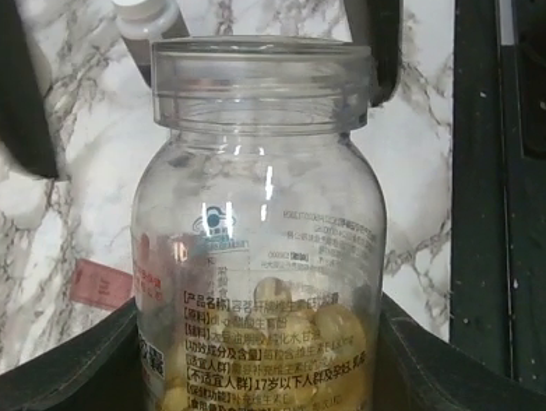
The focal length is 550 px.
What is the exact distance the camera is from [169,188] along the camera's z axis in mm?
97

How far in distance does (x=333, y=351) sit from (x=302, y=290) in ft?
0.04

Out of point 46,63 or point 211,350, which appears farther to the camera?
point 46,63

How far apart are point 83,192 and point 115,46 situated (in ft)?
0.54

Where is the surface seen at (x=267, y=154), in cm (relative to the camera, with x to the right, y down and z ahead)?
(-0.1, -0.8, 9.1)

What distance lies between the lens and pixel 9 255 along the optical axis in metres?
0.41

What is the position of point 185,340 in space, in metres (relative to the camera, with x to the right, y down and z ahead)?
(-0.016, 0.024, 0.097)

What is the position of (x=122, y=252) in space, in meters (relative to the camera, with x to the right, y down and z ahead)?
(-0.108, 0.034, 0.394)

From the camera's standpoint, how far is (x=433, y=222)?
361 millimetres

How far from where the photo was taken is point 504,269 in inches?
13.32

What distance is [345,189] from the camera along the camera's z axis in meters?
0.10

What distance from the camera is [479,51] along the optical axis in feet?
1.44

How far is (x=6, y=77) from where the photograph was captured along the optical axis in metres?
0.11

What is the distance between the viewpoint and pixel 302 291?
9.4 centimetres

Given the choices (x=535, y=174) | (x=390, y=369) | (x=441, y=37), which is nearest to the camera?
(x=390, y=369)

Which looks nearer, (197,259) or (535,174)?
(197,259)

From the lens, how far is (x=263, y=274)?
93mm

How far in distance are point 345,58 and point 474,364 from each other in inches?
2.19

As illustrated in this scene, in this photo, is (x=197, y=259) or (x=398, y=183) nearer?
(x=197, y=259)

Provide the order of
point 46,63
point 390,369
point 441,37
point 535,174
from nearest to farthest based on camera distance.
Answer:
1. point 390,369
2. point 535,174
3. point 441,37
4. point 46,63

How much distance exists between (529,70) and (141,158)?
30.3 centimetres

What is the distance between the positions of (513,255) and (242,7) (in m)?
0.33
